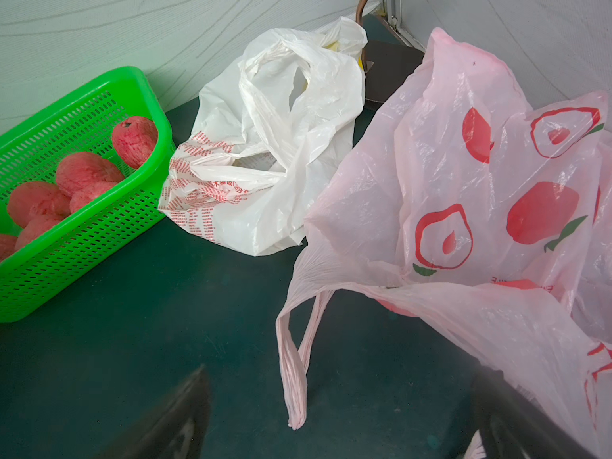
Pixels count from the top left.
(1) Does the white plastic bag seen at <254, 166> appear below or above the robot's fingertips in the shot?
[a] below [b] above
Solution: b
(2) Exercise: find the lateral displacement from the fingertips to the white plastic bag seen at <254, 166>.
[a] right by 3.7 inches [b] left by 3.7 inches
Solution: b
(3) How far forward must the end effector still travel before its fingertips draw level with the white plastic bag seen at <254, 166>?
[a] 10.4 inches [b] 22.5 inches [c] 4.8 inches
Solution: a
